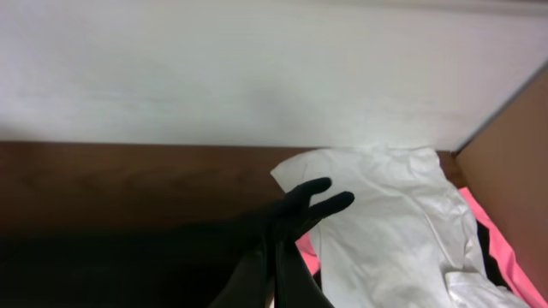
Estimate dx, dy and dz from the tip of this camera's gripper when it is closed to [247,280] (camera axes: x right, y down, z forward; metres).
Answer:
(-0.006, -0.005, -0.030)

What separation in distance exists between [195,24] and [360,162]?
464mm

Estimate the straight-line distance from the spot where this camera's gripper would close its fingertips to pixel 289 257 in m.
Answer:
0.020

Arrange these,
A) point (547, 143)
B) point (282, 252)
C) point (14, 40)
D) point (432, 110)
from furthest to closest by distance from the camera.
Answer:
point (432, 110), point (547, 143), point (14, 40), point (282, 252)

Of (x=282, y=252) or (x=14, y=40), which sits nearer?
(x=282, y=252)

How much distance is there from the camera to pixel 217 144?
0.676 meters

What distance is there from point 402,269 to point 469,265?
132 mm

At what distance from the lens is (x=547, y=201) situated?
19.43 inches

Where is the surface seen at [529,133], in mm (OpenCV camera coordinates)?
(498, -38, 531)

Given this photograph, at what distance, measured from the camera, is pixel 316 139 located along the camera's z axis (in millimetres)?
671

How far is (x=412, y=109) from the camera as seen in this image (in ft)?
1.974

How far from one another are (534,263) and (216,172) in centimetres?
64.4

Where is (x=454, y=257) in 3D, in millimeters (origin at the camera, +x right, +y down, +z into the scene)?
(331, 189, 498)

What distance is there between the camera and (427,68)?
0.516 m

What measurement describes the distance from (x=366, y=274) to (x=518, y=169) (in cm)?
38.1

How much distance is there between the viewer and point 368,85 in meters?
0.544

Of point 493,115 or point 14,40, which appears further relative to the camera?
point 493,115

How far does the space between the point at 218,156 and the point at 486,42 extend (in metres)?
0.568

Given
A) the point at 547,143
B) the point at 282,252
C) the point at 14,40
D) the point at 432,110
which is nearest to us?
the point at 282,252

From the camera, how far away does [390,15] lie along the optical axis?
0.436 m

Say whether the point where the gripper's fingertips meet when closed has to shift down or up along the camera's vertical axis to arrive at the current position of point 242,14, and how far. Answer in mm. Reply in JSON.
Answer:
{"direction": "up", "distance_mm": 248}

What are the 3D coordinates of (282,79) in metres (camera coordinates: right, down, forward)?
(0.020, -0.138, 0.528)

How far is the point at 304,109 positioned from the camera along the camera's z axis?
591mm

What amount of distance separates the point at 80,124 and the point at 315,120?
1.696ft

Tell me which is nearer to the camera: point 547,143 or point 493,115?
point 547,143

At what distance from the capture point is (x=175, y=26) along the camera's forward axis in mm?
437

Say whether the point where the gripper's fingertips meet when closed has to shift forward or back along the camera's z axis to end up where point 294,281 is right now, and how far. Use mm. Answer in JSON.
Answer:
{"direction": "back", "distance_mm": 30}
